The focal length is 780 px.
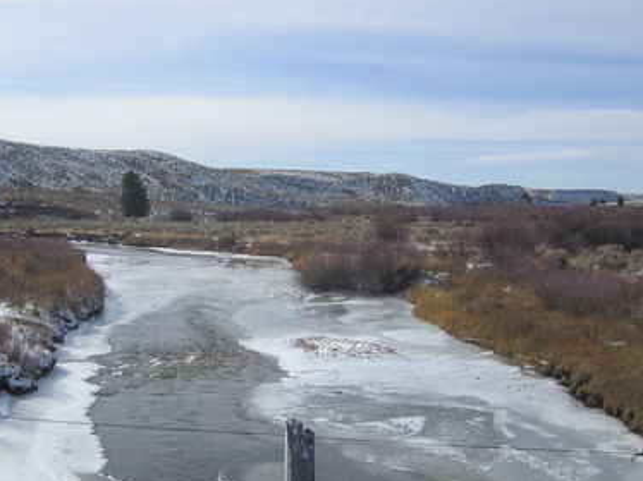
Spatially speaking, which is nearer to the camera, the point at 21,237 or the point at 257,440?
the point at 257,440

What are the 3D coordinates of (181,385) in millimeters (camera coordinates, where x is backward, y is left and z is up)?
(-15561, 2834, -2940)

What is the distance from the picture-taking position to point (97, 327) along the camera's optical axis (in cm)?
2194

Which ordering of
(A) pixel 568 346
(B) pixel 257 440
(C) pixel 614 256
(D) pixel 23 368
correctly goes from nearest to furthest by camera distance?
1. (B) pixel 257 440
2. (D) pixel 23 368
3. (A) pixel 568 346
4. (C) pixel 614 256

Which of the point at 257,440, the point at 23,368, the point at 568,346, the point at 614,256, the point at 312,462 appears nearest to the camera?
the point at 312,462

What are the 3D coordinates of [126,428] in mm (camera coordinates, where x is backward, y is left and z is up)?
(-12591, 3215, -3107)

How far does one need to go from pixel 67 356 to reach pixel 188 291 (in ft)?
42.1

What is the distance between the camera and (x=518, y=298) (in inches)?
894

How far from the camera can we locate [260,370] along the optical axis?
17.2 m

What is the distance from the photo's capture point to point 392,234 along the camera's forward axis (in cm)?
4293

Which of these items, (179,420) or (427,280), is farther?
(427,280)

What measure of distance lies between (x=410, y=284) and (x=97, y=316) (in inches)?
512

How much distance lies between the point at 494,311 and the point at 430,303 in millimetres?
4388

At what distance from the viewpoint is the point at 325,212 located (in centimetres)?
7761

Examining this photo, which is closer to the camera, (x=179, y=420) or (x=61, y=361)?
(x=179, y=420)

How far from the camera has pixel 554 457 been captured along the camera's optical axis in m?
11.9

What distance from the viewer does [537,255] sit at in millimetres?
30444

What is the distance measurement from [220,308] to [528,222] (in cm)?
1708

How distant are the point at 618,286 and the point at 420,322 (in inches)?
234

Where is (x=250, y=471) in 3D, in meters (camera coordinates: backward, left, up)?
(-10.86, 1.00, -3.25)

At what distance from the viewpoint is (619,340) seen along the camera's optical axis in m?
16.7

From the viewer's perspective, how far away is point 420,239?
42874mm

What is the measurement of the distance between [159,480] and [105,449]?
154cm
